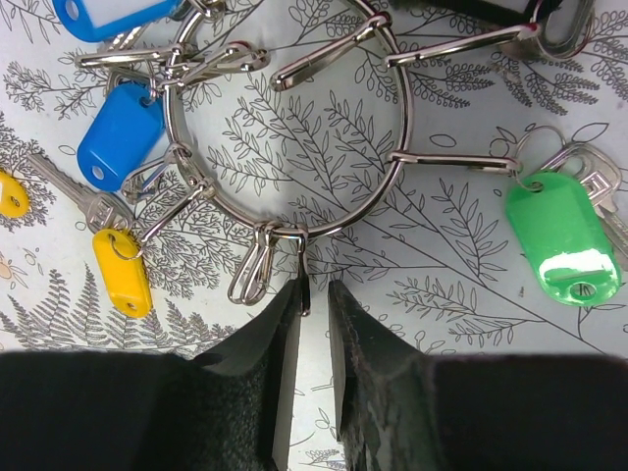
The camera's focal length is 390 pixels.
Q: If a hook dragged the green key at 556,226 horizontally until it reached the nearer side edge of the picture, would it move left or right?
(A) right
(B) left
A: (A)
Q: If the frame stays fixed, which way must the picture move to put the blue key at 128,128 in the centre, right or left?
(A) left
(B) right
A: (B)
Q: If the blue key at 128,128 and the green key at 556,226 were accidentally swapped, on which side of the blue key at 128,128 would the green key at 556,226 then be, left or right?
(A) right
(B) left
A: (B)
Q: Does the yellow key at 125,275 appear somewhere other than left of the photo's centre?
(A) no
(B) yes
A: (A)
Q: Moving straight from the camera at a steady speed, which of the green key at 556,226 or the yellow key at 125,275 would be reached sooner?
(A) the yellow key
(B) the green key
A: (B)
